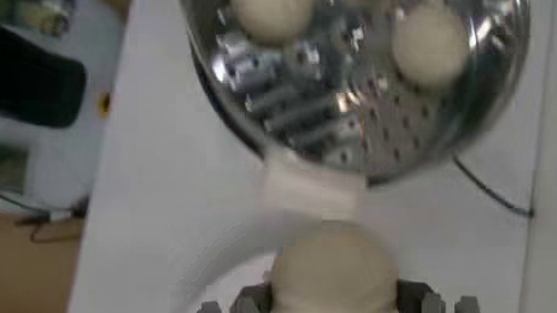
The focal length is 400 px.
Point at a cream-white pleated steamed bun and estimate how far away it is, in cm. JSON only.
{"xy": [271, 0], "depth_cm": 33.4}
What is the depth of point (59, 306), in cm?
113.1
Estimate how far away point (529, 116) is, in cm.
60.5
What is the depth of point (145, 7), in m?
0.501
